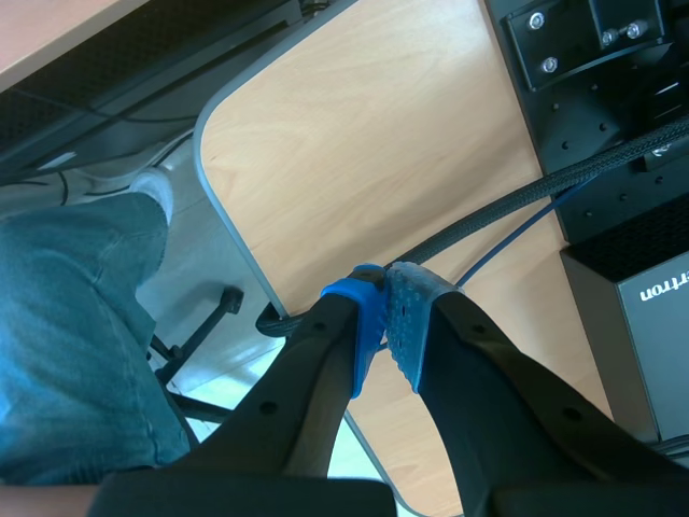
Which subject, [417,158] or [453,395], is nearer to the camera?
[453,395]

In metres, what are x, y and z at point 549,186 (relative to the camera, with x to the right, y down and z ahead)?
(0.142, -0.056, 0.297)

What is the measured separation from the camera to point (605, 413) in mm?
404

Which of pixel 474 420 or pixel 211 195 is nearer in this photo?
pixel 474 420

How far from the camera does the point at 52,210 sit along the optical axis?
67.9cm

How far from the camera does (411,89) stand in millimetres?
308

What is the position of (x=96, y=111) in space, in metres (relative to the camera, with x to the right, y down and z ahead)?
(-0.286, -0.176, 0.475)

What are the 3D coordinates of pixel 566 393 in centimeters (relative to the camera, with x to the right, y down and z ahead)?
(3.7, 2.1, 7.1)

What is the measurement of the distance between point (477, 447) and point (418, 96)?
0.918 ft

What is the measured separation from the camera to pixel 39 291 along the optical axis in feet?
1.902

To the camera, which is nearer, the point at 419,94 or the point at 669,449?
the point at 419,94

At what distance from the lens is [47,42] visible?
0.979 ft

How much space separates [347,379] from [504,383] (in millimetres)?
41

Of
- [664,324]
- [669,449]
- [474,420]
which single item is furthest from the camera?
[669,449]

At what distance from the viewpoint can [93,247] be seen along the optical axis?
0.682m

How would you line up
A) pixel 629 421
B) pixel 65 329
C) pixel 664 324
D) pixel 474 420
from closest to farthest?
pixel 474 420 < pixel 664 324 < pixel 629 421 < pixel 65 329

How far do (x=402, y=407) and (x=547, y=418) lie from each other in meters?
0.356

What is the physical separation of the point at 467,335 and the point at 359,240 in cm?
26.1

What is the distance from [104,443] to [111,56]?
476 mm

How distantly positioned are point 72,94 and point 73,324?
0.322 metres

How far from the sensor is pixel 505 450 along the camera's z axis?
7.3 cm

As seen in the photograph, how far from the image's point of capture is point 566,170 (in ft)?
0.958

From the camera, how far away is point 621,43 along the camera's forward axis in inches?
11.12
